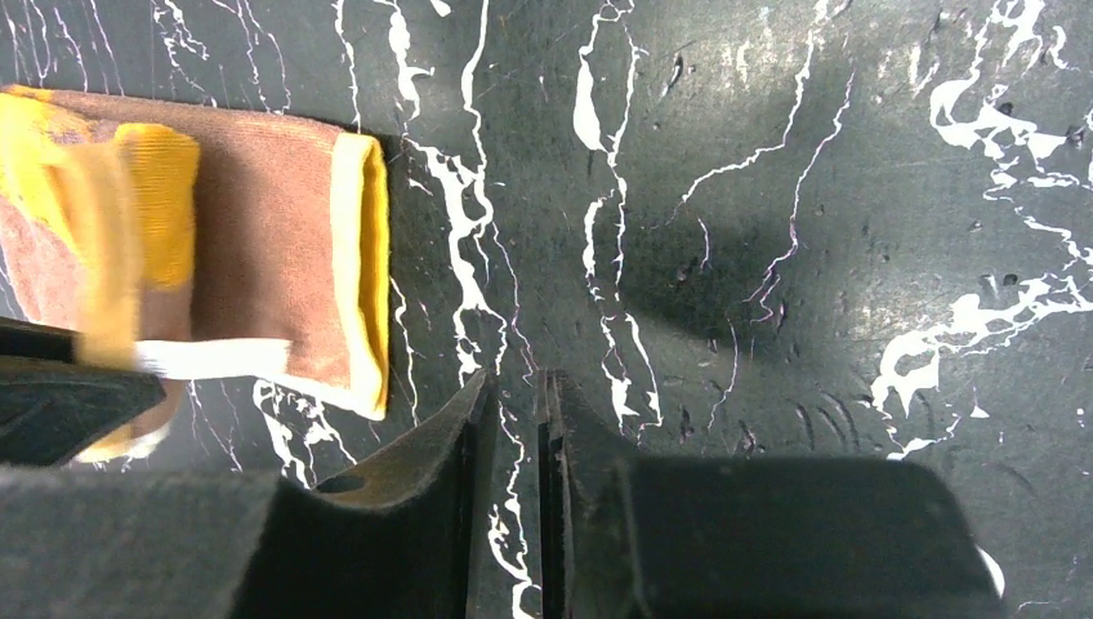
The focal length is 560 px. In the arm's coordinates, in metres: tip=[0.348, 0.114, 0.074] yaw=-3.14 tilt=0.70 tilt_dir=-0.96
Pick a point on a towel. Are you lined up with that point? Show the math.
Towel: at (282, 280)
Spot straight below the gripper: (593, 315)
Offset right in the image ~ -0.145 m
Offset up in the image ~ -0.002 m
Image right, in the arm's axes = (cos(yaw), sin(yaw)) = (cos(-3.14), sin(-3.14)) = (-1.000, -0.002)
Image up, in the arm's axes = (-sin(yaw), cos(yaw)) = (0.002, -1.000)
Move = offset right * image right + offset up * image up = -0.145 * (-1.000, -0.002) + (-0.002) * (0.002, -1.000) = (0.145, 0.002) m
New position = tip + move = (0.348, 0.114) + (0.145, 0.002) = (0.493, 0.116) m
Length of the move = sqrt(0.145**2 + 0.002**2) = 0.145 m
Lined up (within 0.02 m)? 0.145 >= 0.02, so no
